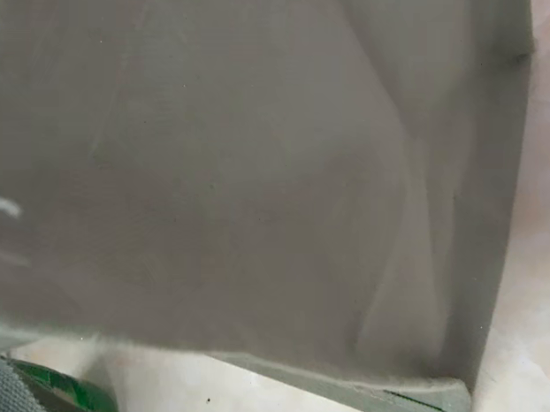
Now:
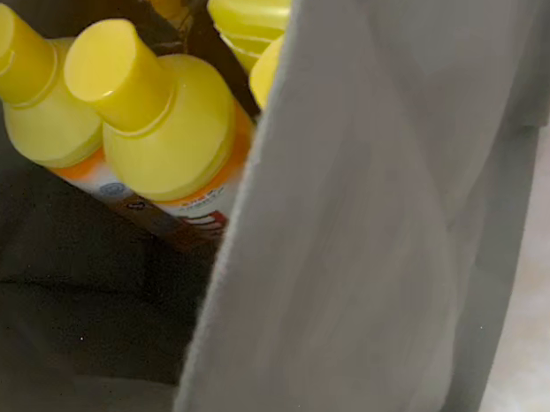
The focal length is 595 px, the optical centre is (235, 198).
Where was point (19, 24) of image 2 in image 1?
out of view
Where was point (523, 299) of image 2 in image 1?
[525, 235]
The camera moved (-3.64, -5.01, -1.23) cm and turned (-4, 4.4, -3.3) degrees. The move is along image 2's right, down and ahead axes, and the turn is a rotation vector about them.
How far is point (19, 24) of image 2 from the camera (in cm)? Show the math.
Match in image 1: out of view, so can't triangulate
Depth ≈ 21.4 cm
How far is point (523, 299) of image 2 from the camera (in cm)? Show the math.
Match in image 1: (525, 235)
Lens distortion: small, but non-square pixels can throw off triangulation
Depth ≈ 34.0 cm
